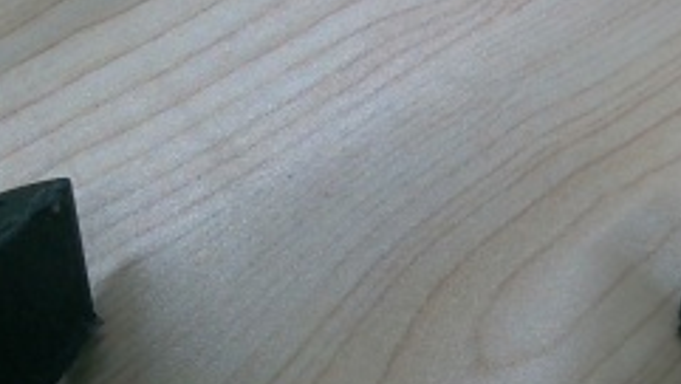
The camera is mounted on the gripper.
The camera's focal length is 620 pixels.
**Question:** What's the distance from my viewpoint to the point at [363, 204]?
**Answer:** 98 mm from the camera.

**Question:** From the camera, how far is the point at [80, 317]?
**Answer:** It's 83 mm away.

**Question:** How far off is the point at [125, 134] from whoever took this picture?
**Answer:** Estimated at 103 mm.

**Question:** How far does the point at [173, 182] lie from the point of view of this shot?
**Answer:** Somewhere near 100 mm.

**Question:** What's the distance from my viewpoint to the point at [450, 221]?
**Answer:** Close to 97 mm.

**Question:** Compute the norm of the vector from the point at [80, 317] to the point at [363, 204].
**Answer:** About 45 mm, straight-line.

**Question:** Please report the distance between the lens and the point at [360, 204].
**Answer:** Looks like 98 mm.

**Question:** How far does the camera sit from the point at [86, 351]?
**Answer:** That's 88 mm.

